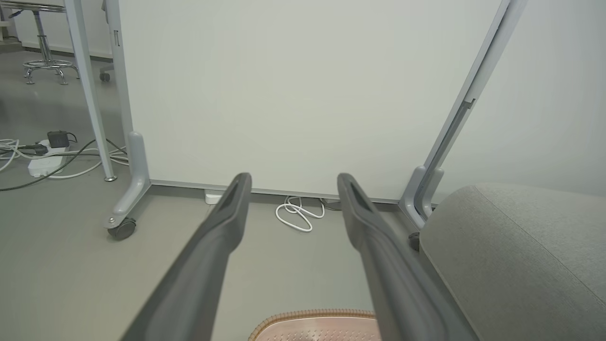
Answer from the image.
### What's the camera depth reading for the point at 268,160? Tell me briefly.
0.762 metres.

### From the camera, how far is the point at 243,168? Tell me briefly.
The depth is 0.764 metres.

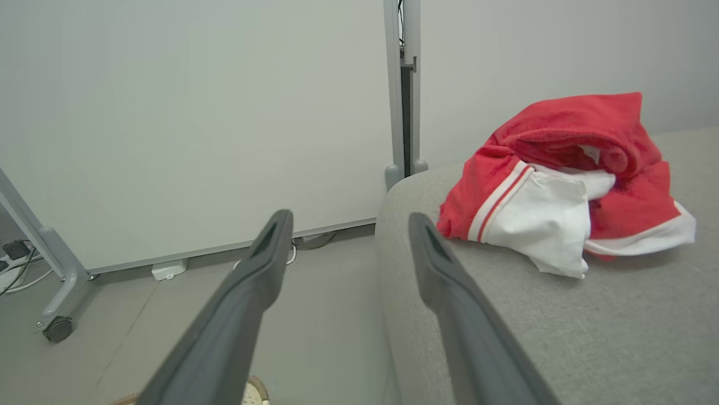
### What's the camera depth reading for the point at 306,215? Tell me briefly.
0.836 metres.

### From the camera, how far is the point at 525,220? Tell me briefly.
The depth is 0.266 metres.

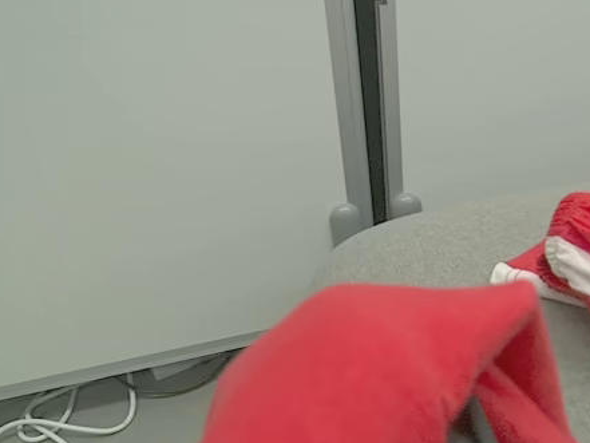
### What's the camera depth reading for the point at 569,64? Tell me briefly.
0.776 metres.

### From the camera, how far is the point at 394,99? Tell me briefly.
The depth is 0.773 metres.

